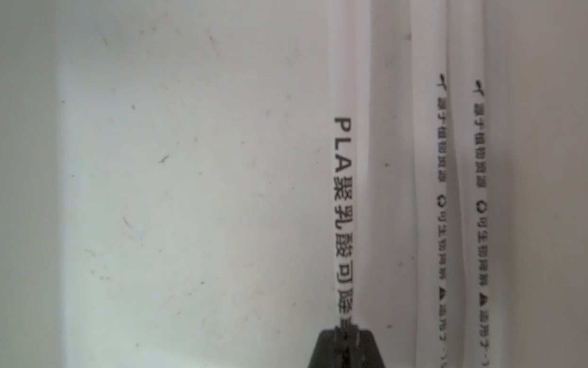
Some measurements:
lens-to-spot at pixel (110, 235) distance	13.1 centimeters
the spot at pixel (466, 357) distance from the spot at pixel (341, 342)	5.7 centimeters
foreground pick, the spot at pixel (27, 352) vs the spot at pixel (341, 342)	the spot at pixel (341, 342)
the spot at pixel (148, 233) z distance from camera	12.7 centimeters
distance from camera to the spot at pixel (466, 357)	11.0 centimeters
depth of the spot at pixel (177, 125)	12.2 centimeters
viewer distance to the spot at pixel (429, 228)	10.7 centimeters
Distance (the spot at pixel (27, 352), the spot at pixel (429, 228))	15.7 centimeters
